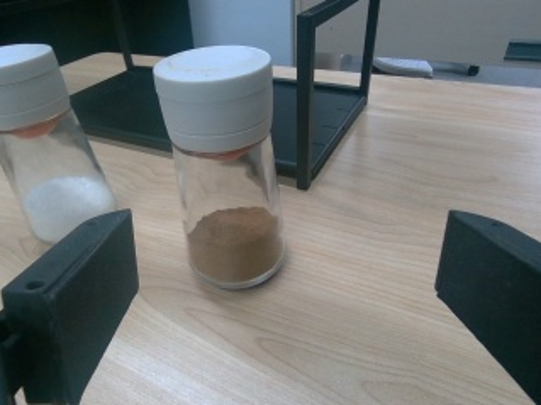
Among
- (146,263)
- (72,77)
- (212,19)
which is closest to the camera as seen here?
(146,263)

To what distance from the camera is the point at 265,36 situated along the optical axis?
1.793m

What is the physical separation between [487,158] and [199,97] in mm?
366

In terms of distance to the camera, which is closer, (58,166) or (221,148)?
(221,148)

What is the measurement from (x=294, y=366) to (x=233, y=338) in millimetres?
45

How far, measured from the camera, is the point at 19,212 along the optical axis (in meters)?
0.378

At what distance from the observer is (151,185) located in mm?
409

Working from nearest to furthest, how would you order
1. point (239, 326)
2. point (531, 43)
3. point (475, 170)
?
point (239, 326), point (475, 170), point (531, 43)

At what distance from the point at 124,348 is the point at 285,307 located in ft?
0.377

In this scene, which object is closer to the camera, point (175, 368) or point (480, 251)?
point (480, 251)

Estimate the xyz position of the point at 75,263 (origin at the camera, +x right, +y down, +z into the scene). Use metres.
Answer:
(-0.036, 0.011, 0.066)

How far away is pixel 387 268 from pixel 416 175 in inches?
5.82

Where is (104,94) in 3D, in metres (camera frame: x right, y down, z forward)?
(-0.289, -0.189, 0.627)

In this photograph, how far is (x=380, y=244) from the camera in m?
0.320

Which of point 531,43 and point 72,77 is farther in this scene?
point 531,43

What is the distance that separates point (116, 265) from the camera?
0.081 meters

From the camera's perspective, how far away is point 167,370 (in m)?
0.232

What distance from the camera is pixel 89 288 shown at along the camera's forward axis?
0.225 ft

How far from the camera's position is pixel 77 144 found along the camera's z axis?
0.961ft

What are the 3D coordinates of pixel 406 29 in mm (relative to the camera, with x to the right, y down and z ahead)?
(591, -757, 1635)

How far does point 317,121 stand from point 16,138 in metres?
0.342

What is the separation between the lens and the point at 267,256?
27.6 centimetres

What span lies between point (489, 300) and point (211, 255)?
0.203m
